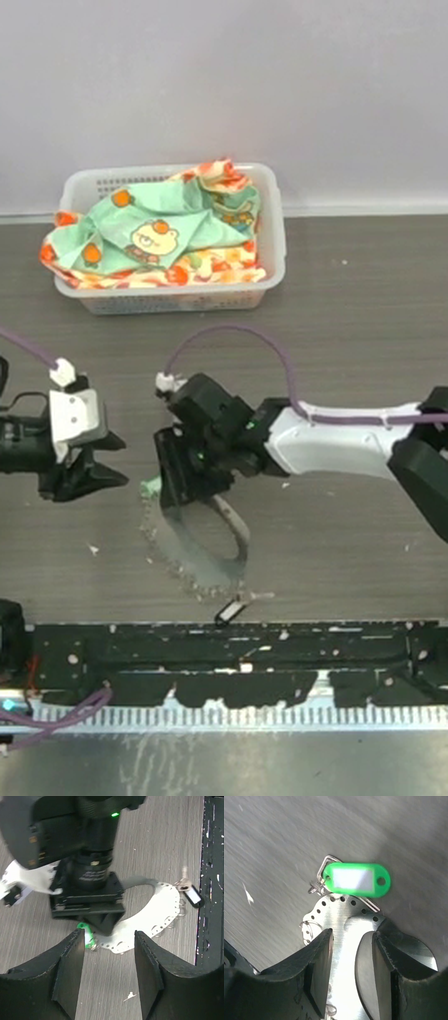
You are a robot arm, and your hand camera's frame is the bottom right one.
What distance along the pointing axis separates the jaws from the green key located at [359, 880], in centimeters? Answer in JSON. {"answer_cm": 2}
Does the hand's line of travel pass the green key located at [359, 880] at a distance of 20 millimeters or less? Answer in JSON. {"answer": false}
